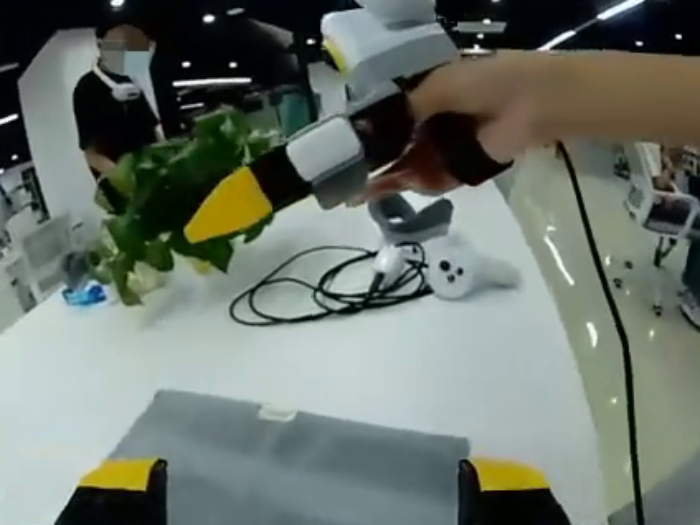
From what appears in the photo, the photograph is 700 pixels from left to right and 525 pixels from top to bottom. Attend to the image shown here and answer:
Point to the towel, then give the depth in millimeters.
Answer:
[289,514], 211 millimeters

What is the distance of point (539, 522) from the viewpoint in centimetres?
5.9

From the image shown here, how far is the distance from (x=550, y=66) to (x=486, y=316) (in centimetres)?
33.0

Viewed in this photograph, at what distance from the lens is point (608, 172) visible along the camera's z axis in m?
4.242

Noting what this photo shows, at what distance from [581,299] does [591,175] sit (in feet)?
12.414

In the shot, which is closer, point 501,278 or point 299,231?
point 501,278

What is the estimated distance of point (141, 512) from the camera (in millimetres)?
59

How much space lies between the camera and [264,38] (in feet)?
5.067

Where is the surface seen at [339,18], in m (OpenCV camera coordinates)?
(-0.004, -0.145, 0.170)

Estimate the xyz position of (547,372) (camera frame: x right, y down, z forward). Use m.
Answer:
(0.209, 0.108, 0.312)

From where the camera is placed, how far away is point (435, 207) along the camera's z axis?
596 millimetres

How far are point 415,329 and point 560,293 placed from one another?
75.12 inches

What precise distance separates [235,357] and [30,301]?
253.6 cm

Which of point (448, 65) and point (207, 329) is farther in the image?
point (207, 329)

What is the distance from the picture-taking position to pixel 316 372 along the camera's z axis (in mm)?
365

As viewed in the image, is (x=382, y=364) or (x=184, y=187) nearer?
(x=382, y=364)

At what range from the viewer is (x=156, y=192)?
0.454 meters

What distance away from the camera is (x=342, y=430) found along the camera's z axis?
287mm
